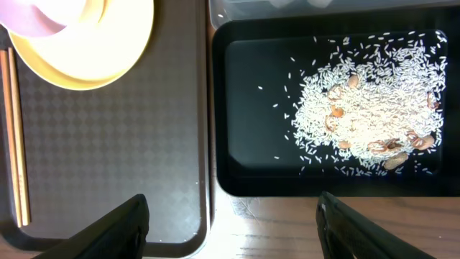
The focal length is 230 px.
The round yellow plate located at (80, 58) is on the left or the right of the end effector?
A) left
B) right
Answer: A
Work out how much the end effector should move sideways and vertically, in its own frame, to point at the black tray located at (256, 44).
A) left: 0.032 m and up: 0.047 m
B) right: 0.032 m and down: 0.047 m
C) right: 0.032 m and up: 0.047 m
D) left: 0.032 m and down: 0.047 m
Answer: C
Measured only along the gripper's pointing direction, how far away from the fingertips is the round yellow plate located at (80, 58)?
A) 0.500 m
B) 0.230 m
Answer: B
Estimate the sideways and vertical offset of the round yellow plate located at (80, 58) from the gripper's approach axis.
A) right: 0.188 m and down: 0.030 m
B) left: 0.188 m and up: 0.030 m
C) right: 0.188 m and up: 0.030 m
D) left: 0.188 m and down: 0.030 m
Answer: B
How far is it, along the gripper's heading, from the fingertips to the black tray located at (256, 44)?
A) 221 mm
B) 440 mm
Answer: A
